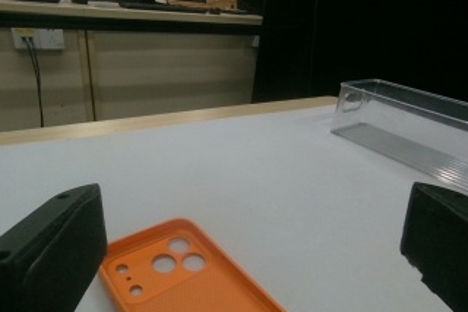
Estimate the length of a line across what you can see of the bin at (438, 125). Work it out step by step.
Actual span ≈ 10.4 cm
Edge pixels: (426, 174), (460, 101)
Span in the image = √((460 − 426)² + (174 − 101)²) = 81 px
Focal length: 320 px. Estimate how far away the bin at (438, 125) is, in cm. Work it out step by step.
Depth = focal length × actual span / span in the image = 320 × 10.4 / 81 = 41.1 cm
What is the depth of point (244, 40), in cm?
178.2
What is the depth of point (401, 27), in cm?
104.5
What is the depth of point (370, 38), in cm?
113.7
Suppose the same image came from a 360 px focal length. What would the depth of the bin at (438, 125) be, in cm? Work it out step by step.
Depth = focal length × actual span / span in the image = 360 × 10.4 / 81 = 46.2 cm
